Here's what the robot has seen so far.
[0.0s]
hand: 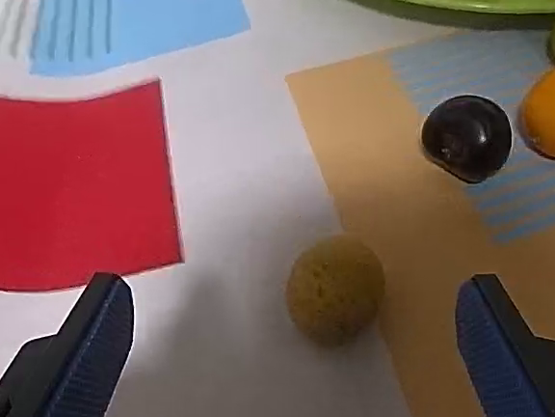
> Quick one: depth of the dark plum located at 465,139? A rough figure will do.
17 cm
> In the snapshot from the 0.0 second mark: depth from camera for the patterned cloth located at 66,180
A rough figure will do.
20 cm
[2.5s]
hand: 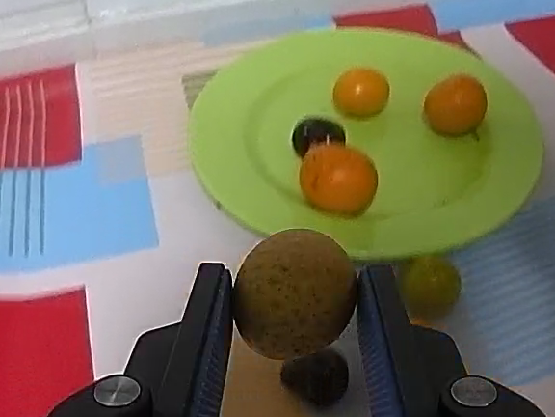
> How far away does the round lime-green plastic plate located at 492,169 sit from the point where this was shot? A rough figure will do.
33 cm
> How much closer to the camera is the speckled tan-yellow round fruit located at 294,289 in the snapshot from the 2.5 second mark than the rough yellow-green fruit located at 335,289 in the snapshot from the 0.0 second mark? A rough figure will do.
4 cm
